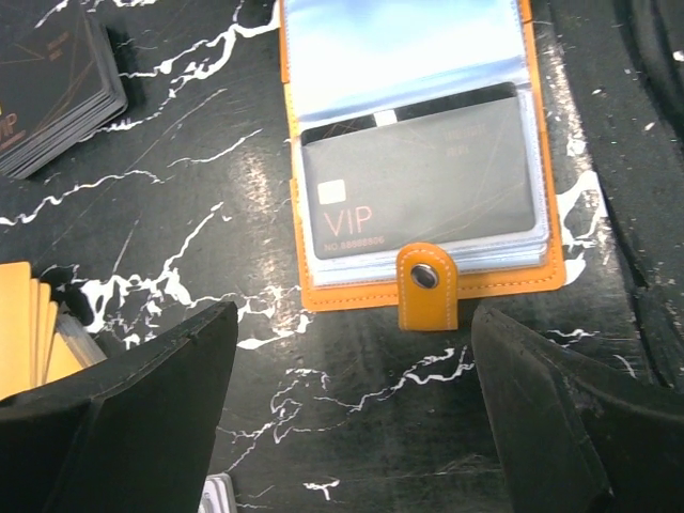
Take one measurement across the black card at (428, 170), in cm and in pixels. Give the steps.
Actual span ≈ 8.6 cm
Endpoints: (306, 188), (526, 157)
Span in pixels = √((526 − 306)² + (188 − 157)²) = 222 px
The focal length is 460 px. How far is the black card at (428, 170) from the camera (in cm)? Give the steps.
Depth = focal length × actual span ÷ span in pixels = 460 × 8.6 ÷ 222 = 17.8 cm
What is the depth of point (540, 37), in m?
0.176
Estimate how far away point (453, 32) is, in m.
0.180
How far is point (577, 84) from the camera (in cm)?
17.6
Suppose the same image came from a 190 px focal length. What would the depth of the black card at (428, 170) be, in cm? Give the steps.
Depth = focal length × actual span ÷ span in pixels = 190 × 8.6 ÷ 222 = 7.4 cm
